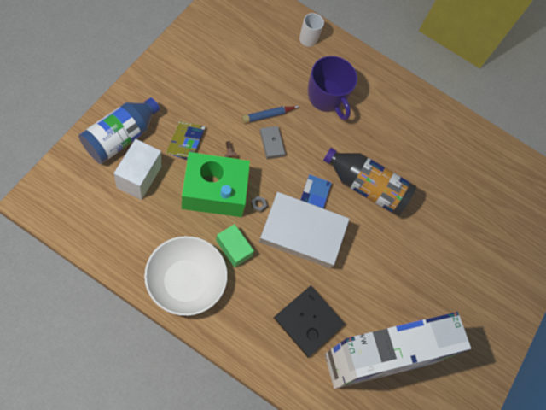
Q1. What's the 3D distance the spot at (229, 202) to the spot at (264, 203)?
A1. 8.6 centimeters

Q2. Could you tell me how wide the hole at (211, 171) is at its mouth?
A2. 4.3 centimeters

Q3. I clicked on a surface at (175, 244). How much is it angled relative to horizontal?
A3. 60 degrees

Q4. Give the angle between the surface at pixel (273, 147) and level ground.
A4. 0 degrees

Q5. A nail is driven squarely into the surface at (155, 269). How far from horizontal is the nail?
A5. 38 degrees

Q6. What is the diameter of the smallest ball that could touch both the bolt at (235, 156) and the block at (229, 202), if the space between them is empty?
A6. 2.2 centimeters

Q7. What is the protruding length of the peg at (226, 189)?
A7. 2.0 centimeters

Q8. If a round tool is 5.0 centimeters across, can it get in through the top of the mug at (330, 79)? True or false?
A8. true

